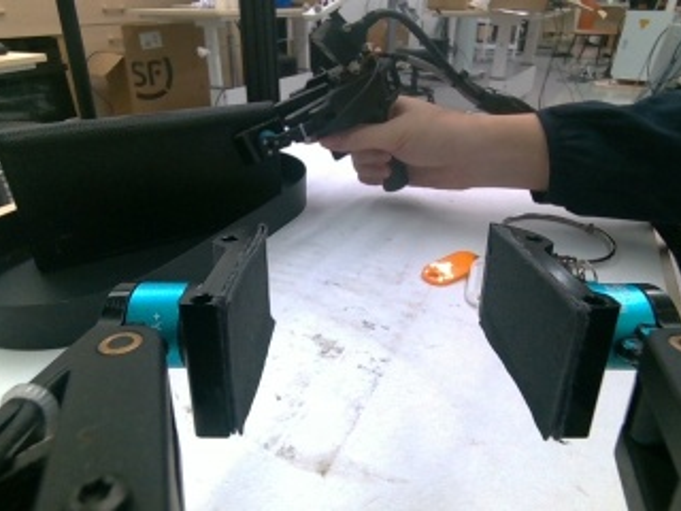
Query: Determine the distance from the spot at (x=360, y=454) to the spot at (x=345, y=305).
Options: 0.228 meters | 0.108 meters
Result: 0.108 meters
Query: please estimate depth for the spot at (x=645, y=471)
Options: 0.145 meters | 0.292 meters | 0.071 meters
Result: 0.071 meters
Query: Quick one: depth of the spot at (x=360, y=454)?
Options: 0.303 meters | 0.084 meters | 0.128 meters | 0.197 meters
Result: 0.197 meters
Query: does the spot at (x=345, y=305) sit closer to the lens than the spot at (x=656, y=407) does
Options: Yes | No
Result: No
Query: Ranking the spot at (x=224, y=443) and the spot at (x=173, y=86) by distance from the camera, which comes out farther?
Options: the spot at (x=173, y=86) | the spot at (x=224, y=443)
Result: the spot at (x=173, y=86)
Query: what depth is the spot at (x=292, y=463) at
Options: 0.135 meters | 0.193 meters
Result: 0.193 meters
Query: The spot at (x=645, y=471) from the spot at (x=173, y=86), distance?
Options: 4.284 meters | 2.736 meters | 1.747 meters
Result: 2.736 meters
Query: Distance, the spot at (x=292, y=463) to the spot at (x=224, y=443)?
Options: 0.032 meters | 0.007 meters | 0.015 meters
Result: 0.032 meters
